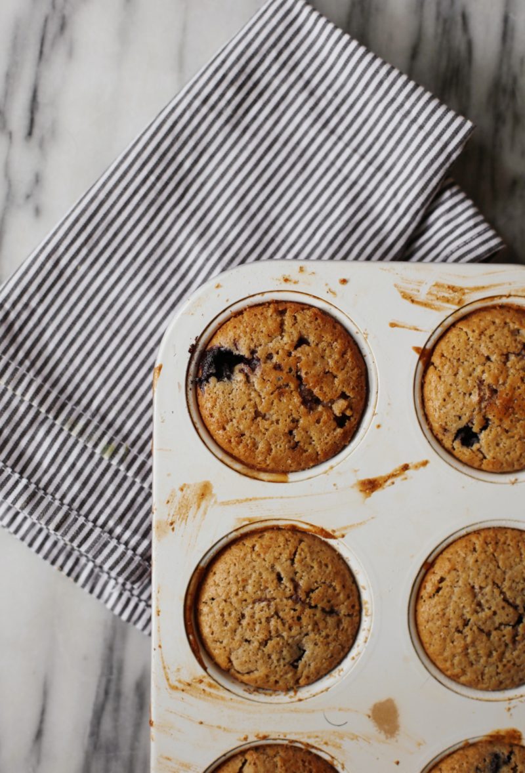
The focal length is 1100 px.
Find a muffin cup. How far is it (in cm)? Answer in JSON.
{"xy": [194, 386], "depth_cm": 41.1}
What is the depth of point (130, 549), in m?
0.455
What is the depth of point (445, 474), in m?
0.406
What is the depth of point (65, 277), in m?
0.454
